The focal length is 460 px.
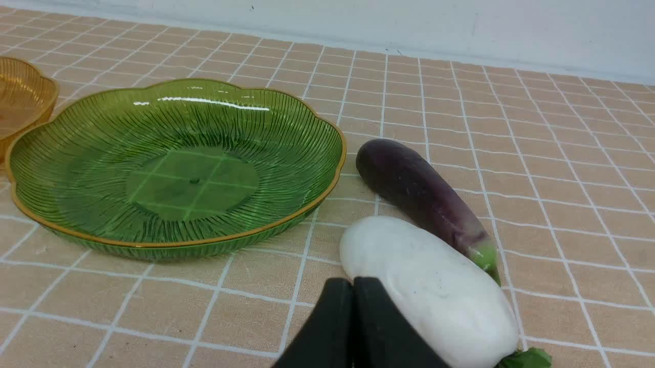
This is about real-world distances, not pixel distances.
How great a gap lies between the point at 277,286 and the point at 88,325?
0.113 m

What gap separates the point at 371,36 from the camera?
74.2cm

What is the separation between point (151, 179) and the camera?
0.396 metres

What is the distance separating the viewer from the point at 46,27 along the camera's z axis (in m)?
0.677

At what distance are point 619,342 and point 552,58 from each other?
0.547 m

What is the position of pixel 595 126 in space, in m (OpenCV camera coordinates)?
(0.315, -0.080, 0.569)

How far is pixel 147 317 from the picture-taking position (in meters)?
0.282

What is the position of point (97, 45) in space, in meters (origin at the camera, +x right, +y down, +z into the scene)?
(-0.327, -0.200, 0.636)

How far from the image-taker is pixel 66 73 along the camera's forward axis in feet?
1.827

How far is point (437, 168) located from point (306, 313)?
8.77 inches

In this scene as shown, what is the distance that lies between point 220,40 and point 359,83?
238 mm

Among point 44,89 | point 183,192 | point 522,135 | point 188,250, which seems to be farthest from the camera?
point 522,135

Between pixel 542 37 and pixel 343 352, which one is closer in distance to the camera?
pixel 343 352

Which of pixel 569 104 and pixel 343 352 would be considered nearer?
pixel 343 352

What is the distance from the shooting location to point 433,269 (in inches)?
10.27

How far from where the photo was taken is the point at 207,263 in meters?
0.322

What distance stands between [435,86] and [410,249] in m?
0.409

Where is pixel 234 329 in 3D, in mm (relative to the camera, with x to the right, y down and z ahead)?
(-62, 83, 280)

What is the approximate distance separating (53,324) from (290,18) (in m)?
0.593

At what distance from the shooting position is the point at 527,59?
732 millimetres

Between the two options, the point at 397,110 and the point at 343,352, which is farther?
the point at 397,110

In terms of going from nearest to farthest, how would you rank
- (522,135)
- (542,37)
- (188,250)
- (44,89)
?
(188,250)
(44,89)
(522,135)
(542,37)

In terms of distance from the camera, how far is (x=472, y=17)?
0.705 metres
